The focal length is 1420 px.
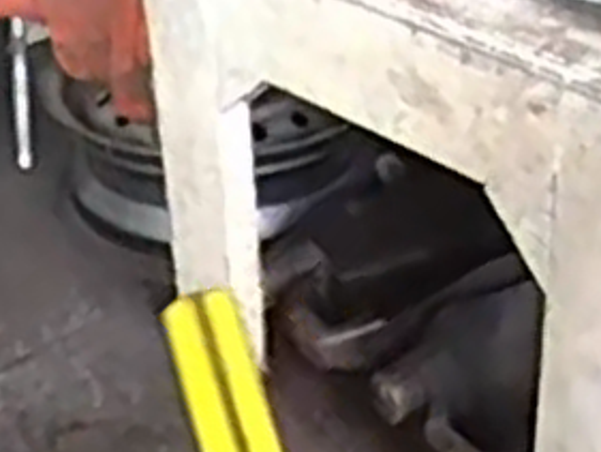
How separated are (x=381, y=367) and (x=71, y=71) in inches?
18.09

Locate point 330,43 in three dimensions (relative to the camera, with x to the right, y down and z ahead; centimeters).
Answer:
(2.0, -12.4, 96.7)

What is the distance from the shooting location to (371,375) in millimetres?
1162

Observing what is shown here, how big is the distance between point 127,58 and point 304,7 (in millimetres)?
415

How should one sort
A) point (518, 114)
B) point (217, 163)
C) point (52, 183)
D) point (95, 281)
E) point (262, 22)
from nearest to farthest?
point (518, 114), point (262, 22), point (217, 163), point (95, 281), point (52, 183)

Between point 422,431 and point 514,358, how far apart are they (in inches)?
4.44

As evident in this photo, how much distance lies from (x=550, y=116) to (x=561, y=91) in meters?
0.019

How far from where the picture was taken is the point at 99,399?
1233 mm

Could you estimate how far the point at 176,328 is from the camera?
0.809 ft

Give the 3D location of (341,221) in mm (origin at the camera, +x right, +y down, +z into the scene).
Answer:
(37, -4, 1297)

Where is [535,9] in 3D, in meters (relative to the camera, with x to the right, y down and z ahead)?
(0.147, -0.135, 0.882)

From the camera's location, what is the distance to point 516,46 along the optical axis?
2.767 ft

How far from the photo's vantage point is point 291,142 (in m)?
1.357

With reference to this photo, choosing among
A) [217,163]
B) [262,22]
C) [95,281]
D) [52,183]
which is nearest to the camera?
[262,22]

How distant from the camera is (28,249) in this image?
142.0 cm

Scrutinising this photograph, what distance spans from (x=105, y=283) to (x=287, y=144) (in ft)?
0.713

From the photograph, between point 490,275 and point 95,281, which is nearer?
point 490,275

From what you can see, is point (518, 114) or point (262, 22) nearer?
point (518, 114)

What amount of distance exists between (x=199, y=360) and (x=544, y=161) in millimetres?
636

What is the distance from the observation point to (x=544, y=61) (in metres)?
0.827

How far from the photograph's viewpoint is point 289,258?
1.238m

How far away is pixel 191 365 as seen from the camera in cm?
24.2
